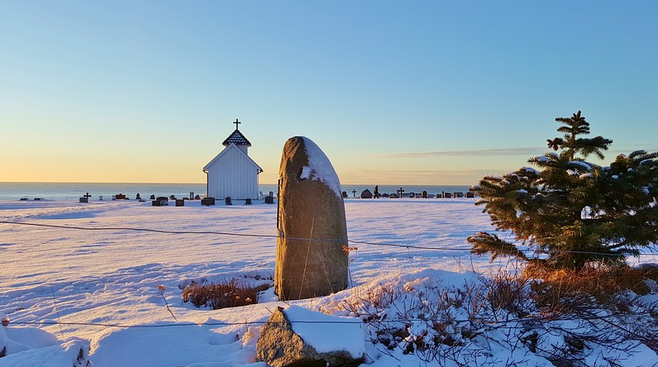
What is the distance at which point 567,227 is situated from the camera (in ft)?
20.3

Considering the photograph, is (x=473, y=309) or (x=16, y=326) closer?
(x=473, y=309)

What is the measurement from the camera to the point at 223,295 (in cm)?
767

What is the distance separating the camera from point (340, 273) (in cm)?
748

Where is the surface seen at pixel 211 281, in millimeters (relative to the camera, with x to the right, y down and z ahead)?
(-2293, 1919, 9093)

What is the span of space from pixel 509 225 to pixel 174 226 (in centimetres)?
1500

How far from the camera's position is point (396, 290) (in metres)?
5.38

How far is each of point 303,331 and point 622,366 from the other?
306 centimetres

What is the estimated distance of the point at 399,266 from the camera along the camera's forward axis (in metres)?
9.74

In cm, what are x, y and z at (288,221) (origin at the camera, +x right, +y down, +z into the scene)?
(-64, 61, 748)

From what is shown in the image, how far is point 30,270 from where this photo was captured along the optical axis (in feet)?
33.4

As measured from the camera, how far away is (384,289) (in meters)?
5.33

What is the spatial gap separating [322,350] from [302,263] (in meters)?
3.33

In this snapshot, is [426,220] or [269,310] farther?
[426,220]

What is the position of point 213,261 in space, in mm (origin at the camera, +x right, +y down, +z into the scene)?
(-2790, 1903, 11303)

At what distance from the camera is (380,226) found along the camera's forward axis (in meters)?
18.9

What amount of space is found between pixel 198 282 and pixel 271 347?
5.09 m

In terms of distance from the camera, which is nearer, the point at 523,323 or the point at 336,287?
the point at 523,323

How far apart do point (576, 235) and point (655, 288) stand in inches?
56.8

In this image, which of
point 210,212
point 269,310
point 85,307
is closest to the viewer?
point 269,310

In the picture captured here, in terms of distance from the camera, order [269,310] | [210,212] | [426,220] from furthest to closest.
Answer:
[210,212] > [426,220] > [269,310]

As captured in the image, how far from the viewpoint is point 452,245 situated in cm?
1328

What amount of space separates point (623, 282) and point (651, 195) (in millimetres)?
1245
